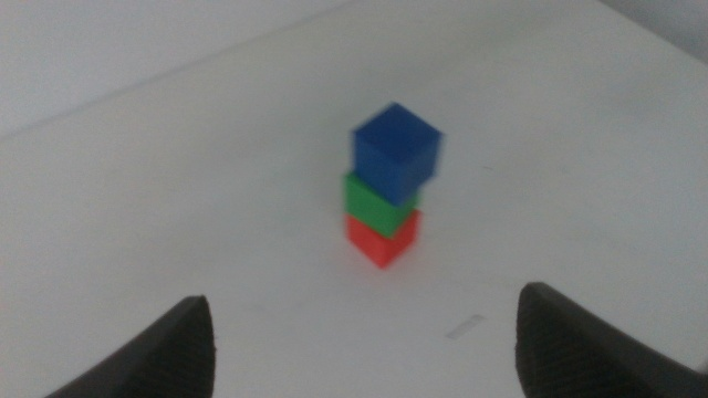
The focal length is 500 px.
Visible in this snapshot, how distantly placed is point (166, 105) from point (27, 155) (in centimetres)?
16.8

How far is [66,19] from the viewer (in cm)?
53.0

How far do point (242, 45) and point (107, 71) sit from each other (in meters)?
0.175

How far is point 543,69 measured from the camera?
0.658 meters

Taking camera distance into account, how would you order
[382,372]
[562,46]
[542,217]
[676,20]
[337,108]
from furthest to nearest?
[676,20], [562,46], [337,108], [542,217], [382,372]

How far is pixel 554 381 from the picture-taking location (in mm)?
101

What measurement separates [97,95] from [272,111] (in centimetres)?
21.0

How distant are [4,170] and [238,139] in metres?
0.267

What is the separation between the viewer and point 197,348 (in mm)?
105

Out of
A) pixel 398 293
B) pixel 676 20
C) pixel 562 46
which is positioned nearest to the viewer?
pixel 398 293

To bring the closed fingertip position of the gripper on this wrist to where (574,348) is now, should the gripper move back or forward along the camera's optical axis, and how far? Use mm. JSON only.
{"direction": "back", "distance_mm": 27}

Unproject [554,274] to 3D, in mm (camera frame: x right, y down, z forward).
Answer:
(186, 70, 479)

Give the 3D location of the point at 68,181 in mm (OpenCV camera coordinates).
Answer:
(-328, -22, 566)

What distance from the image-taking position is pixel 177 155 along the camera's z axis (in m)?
0.588

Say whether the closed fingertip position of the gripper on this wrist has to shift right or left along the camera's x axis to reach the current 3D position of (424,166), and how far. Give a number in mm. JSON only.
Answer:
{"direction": "right", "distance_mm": 48}

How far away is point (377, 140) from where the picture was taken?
0.382 metres

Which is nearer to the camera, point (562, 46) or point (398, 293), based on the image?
point (398, 293)

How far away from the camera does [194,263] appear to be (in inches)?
19.63

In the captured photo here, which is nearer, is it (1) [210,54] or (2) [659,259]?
(2) [659,259]

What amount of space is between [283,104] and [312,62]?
8.8cm

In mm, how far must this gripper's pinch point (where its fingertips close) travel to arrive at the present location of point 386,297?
358

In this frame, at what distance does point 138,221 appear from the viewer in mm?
532

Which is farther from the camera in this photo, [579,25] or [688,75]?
[579,25]

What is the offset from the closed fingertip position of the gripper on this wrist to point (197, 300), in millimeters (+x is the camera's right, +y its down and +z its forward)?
(-39, -7, -8)

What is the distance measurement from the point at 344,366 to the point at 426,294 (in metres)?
0.101

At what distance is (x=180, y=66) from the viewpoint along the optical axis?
2.139 ft

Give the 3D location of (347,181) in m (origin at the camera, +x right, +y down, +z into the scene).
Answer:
(-0.010, -0.017, 0.431)
